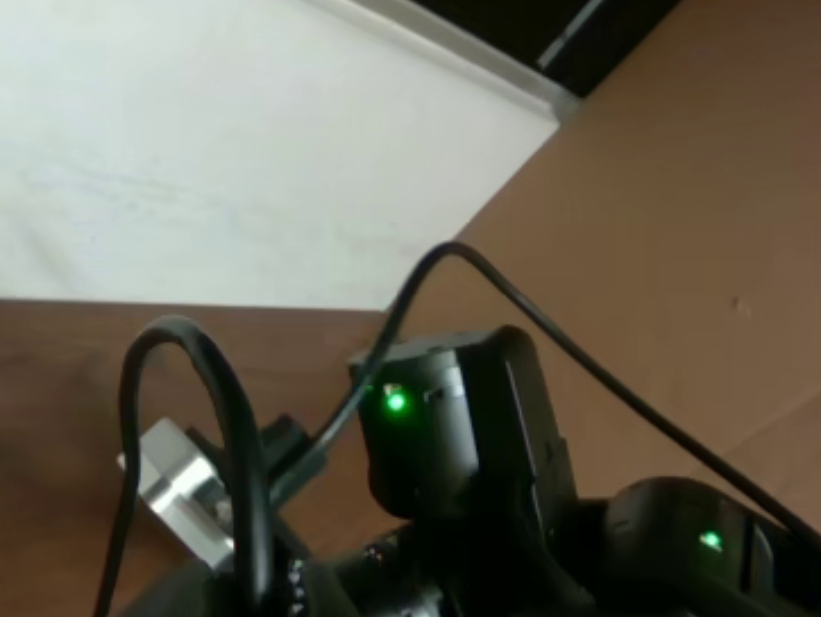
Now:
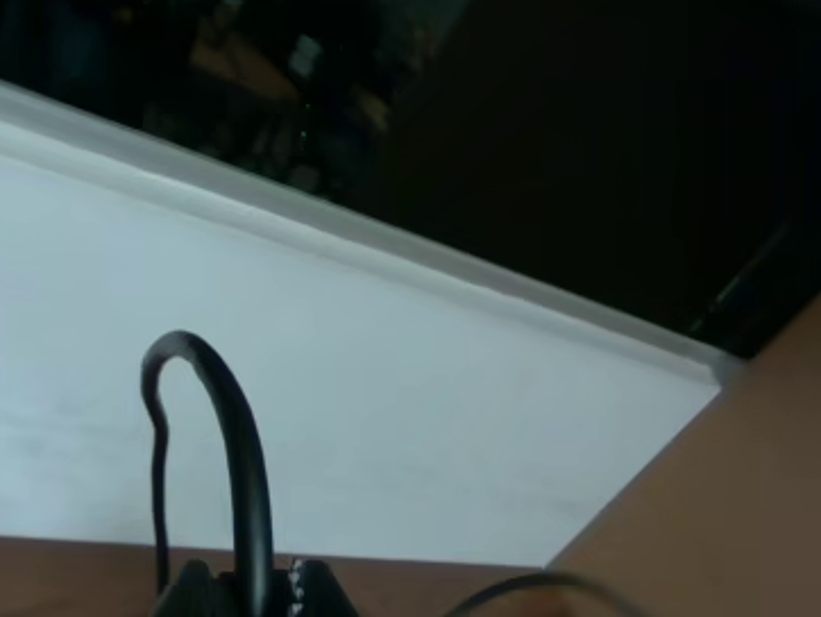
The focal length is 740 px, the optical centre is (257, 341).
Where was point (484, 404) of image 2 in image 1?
[335, 136]
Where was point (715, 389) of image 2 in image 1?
[554, 125]
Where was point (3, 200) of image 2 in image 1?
out of view
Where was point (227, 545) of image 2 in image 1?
[66, 296]
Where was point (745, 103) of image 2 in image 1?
out of view
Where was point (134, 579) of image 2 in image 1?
out of view
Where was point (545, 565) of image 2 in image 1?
[385, 310]
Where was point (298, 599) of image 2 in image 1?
on the gripper
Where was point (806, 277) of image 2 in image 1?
[649, 9]
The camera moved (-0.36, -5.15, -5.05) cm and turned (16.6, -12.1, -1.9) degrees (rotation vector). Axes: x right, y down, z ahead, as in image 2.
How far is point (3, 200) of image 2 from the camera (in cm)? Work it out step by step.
In image 1: out of view, so can't triangulate
Depth ≈ 45.9 cm
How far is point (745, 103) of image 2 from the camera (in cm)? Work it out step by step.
In image 1: out of view, so can't triangulate
Depth ≈ 82.1 cm
